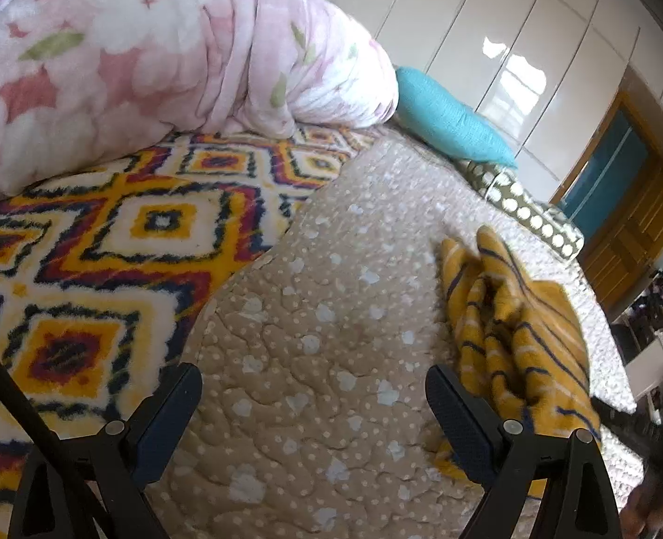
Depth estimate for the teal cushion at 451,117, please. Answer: roughly 61.7 centimeters
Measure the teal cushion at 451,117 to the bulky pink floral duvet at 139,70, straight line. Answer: roughly 69.3 centimeters
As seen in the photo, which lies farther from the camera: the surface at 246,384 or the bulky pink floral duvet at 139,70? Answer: the bulky pink floral duvet at 139,70
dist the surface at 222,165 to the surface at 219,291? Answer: roughly 17.2 centimeters
